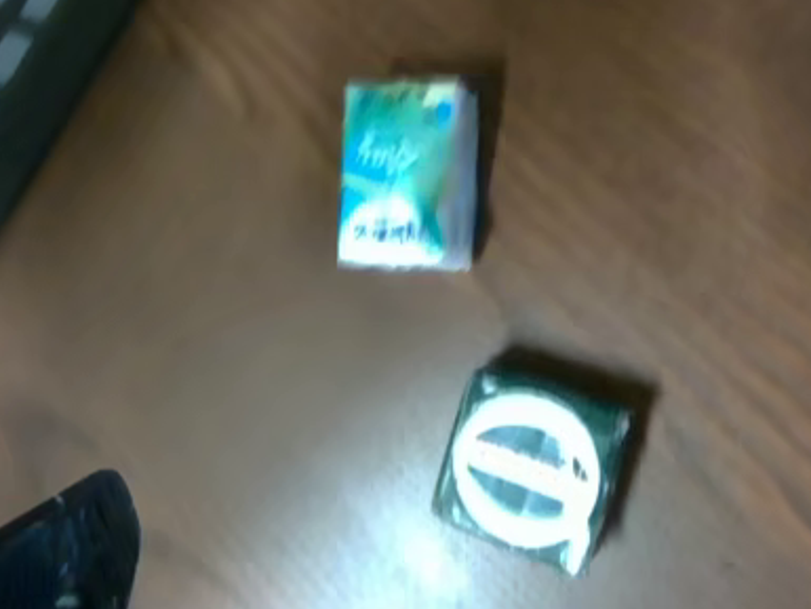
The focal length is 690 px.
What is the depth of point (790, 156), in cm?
25.4
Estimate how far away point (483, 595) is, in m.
0.286
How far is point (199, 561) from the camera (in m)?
0.333
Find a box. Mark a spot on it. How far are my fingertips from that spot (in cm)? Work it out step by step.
Where the fingertips would meet: at (463, 515), depth ≈ 9.5 cm
Box: at (409, 161), depth ≈ 26.6 cm
Ahead = object depth - fingertip depth = 26.6 - 9.5 = 17.1 cm
Right of the fingertips ≈ -2.1 cm
Down from the fingertips ≈ -7.5 cm
Distance = √(ahead² + right² + down²) = √(17.1² + (-2.1)² + (-7.5)²) = 18.8 cm
